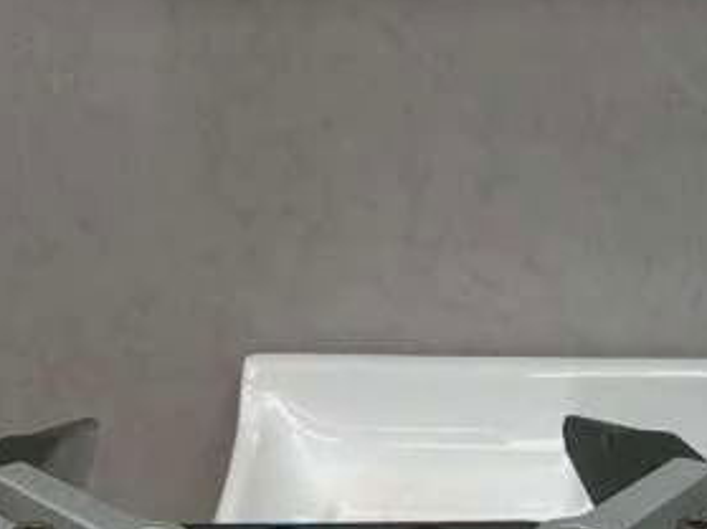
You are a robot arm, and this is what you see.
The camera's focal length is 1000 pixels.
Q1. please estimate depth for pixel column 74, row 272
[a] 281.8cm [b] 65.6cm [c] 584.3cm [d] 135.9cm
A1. [b] 65.6cm

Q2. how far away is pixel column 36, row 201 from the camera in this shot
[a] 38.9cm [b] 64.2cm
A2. [b] 64.2cm

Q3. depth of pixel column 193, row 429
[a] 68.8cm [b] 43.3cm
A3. [a] 68.8cm

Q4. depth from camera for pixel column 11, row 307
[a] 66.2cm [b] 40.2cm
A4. [a] 66.2cm

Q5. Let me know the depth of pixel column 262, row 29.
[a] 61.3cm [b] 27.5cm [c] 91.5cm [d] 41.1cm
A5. [a] 61.3cm

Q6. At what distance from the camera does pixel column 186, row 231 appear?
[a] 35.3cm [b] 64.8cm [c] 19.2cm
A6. [b] 64.8cm

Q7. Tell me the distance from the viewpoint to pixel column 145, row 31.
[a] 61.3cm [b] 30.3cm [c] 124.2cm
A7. [a] 61.3cm

